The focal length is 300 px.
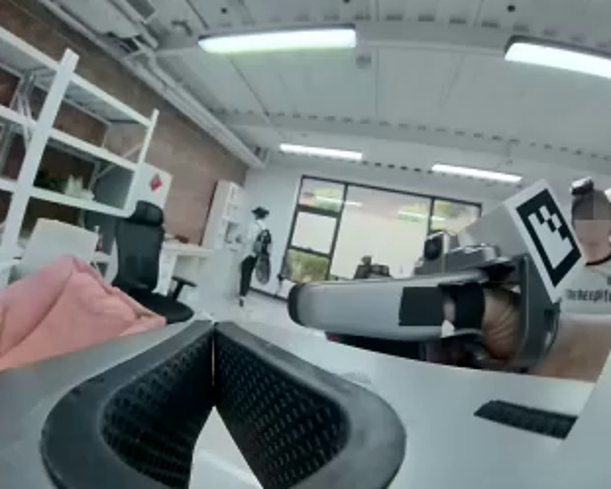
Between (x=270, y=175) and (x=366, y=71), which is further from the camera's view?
(x=270, y=175)

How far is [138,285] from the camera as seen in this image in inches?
78.06

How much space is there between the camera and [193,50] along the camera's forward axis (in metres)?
2.245

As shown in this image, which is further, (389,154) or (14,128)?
(389,154)

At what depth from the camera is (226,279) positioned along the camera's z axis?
496.4cm

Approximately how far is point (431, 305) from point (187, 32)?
7.871 ft

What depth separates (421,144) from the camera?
12.488 feet

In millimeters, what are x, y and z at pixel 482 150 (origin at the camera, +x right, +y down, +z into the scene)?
(2329, -1089, 3703)

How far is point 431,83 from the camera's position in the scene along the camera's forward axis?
9.037 ft

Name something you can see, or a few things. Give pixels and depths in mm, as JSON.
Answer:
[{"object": "pink armchair", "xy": [24, 319], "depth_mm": 729}]

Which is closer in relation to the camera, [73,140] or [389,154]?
[73,140]

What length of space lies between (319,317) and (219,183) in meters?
5.120

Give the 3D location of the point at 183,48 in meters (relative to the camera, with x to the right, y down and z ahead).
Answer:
(-1.054, -1.839, 2.219)

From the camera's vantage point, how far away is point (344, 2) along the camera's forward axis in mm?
1813

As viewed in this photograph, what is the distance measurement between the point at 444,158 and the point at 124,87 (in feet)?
15.309

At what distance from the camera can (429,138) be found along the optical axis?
3.783 meters

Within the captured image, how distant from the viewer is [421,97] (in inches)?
120.21

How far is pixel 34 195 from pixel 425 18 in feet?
10.083
